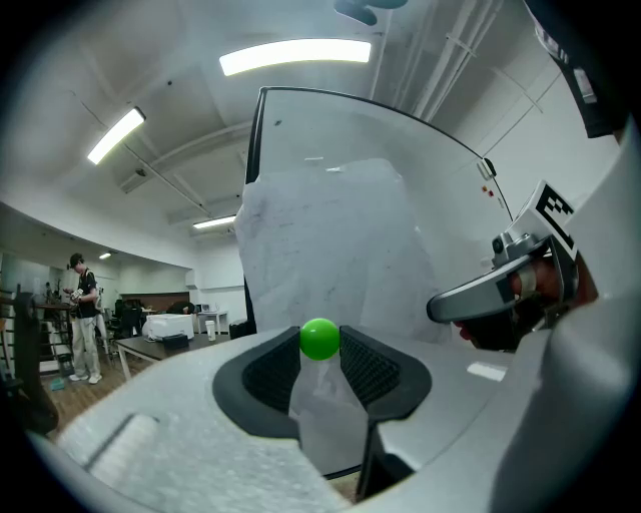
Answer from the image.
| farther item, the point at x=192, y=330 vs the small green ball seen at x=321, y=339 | the point at x=192, y=330 |
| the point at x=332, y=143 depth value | 0.266 m |
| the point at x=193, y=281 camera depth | 3.610 m |
